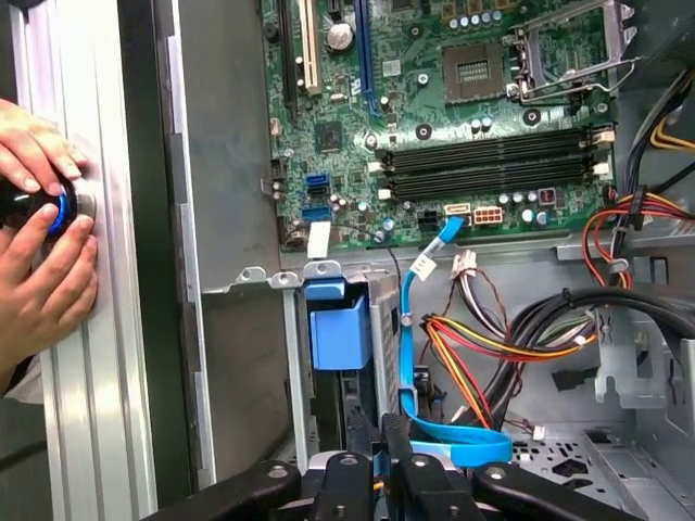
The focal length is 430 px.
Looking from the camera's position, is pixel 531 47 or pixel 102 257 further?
pixel 102 257

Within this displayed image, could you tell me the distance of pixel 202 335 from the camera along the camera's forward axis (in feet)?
0.639

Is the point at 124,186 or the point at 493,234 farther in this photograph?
the point at 124,186

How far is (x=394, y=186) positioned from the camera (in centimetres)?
31.7

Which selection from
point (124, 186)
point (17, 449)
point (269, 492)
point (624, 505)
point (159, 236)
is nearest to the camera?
point (269, 492)

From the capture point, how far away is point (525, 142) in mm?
297

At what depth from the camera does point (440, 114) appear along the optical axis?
0.315 m

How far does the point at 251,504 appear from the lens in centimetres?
9.4

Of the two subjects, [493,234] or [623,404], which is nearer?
[623,404]

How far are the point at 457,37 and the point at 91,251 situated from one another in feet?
1.197

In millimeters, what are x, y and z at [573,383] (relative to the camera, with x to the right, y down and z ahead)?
(164, 85, 308)

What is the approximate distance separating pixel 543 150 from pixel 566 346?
13.4cm

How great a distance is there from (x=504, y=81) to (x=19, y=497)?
5.529 ft

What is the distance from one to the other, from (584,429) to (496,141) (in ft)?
0.717

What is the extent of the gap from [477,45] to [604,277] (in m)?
0.186

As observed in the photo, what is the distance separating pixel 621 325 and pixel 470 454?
150 mm

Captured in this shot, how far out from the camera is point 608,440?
30.2cm

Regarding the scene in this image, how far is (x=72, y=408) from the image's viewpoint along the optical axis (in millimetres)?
419

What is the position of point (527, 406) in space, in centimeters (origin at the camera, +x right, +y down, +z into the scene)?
(13.5, 10.5, 32.0)

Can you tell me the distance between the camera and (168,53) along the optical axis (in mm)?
194

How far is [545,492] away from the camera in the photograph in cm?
9.7

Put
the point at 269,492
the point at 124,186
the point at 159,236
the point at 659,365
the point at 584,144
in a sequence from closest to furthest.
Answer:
the point at 269,492 < the point at 159,236 < the point at 659,365 < the point at 584,144 < the point at 124,186

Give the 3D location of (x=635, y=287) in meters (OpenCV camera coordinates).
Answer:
(0.182, 0.013, 0.269)
